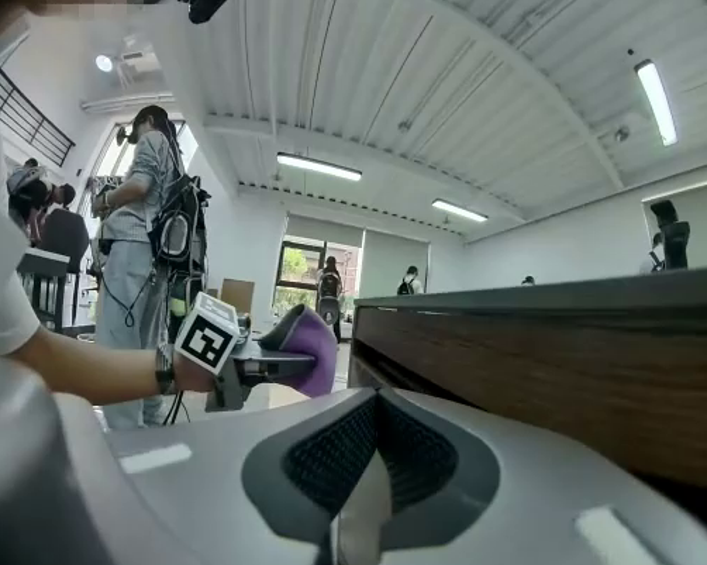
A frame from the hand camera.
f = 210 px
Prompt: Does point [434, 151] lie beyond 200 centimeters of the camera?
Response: yes

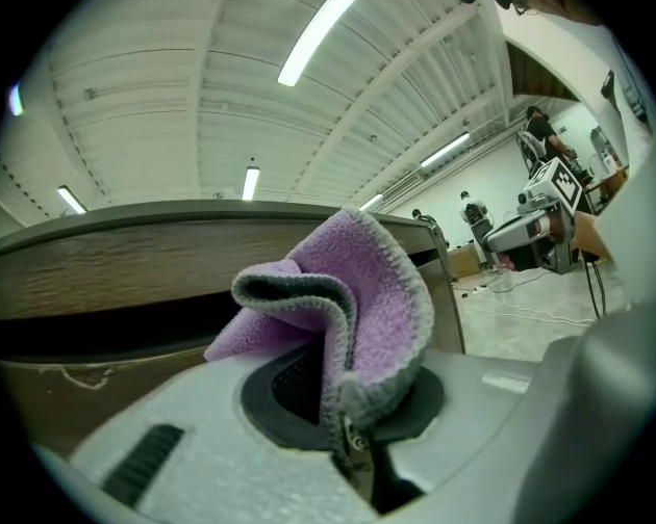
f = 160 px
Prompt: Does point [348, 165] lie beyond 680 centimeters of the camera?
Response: no

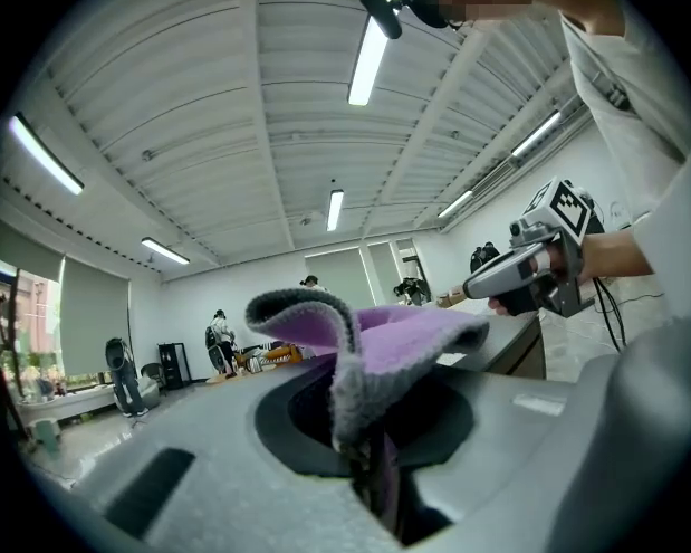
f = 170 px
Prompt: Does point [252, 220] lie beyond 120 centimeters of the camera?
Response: yes

